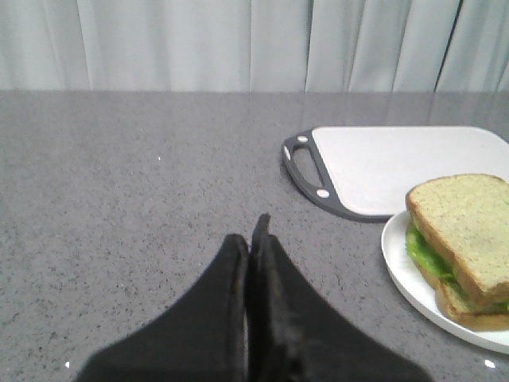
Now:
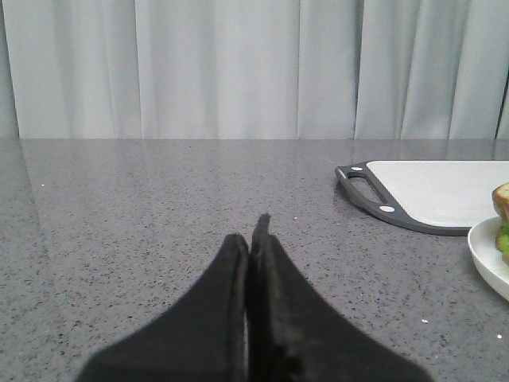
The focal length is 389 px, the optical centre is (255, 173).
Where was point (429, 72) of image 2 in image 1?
[380, 27]
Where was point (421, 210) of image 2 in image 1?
[351, 194]
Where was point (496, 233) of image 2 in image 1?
[407, 225]
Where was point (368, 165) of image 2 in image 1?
[313, 133]
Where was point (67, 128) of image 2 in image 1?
[9, 80]
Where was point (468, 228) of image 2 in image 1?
[387, 218]
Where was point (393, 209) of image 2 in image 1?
[327, 194]
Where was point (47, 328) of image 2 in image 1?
[27, 341]
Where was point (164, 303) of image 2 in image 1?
[126, 310]
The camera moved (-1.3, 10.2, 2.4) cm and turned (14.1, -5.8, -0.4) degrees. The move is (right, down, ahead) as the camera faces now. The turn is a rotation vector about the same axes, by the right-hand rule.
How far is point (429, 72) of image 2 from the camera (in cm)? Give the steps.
Same point in image 1: (380, 27)
Lens distortion: small
Without the rotation = (380, 27) rotated by (-14.1, 5.8, 0.4) degrees = (417, 127)
Parallax in y = 127 - 72 = 55 px
Pixels from centre = 127 - 173 = -46 px
Depth = (focal length * move down - pixels from centre * move ahead) / parallax = (389 * 10.2 - (-46) * 2.4) / 55 = (3967.8 - (-110.4)) / 55 = 4078.2 / 55 = 74.1 cm
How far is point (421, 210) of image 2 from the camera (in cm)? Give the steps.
Same point in image 1: (351, 194)
Lens distortion: small
Without the rotation = (351, 194) rotated by (-14.1, 5.8, 0.4) degrees = (399, 297)
Parallax in y = 297 - 210 = 87 px
Pixels from centre = 297 - 173 = 124 px
Depth = (focal length * move down - pixels from centre * move ahead) / parallax = (389 * 10.2 - 124 * 2.4) / 87 = (3967.8 - 297.6) / 87 = 3670.2 / 87 = 42.2 cm
